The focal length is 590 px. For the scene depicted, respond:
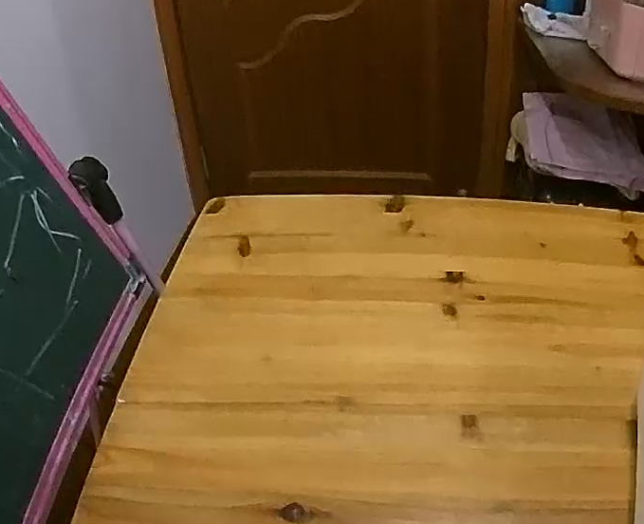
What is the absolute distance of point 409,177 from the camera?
5.560 feet

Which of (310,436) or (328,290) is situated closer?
(310,436)

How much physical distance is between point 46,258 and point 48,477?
0.266m

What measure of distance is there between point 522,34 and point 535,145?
0.373m

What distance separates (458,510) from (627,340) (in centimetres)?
24.7

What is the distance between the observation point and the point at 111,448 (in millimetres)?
433

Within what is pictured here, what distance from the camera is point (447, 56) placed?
4.805 ft

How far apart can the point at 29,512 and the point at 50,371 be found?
0.551 feet

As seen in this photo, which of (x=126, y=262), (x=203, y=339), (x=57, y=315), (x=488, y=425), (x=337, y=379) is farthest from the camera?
(x=126, y=262)

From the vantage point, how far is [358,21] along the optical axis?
4.744 ft

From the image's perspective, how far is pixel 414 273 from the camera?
1.891 ft

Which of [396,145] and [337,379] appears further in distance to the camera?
[396,145]

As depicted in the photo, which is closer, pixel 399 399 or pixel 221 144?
pixel 399 399

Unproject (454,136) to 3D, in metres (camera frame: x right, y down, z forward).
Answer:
(0.364, -0.364, 1.595)

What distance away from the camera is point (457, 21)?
1.400m

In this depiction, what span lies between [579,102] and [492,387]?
115.3cm

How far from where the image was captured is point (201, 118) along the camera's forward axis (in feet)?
5.493

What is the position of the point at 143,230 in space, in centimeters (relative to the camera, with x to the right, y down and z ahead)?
(-46.3, -9.6, 148.2)

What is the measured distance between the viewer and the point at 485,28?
139.7cm

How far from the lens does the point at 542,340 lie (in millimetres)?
492

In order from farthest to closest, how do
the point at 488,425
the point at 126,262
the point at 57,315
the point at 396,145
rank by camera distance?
1. the point at 396,145
2. the point at 126,262
3. the point at 57,315
4. the point at 488,425

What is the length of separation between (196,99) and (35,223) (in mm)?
1055

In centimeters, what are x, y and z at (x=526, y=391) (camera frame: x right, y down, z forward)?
(16.7, 10.1, 44.5)
